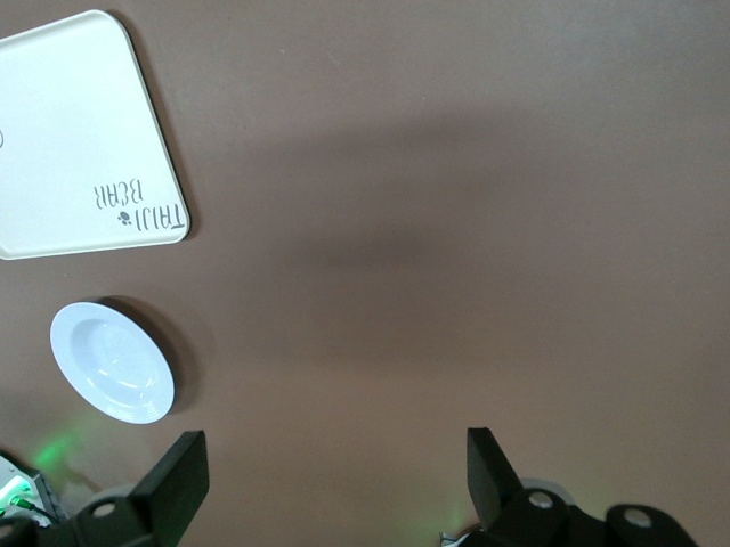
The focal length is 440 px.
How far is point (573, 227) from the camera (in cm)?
43.2
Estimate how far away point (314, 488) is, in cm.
70.0
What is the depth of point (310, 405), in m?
0.629
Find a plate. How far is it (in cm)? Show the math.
Pixel: (112, 364)
Opposite edges: (60, 311), (164, 415)
Size in pixels = √((164 - 60)² + (415 - 311)²) = 147 px
Actual size ≈ 21.9 cm
Depth = focal length × actual size / size in pixels = 440 × 21.9 / 147 = 65.6 cm
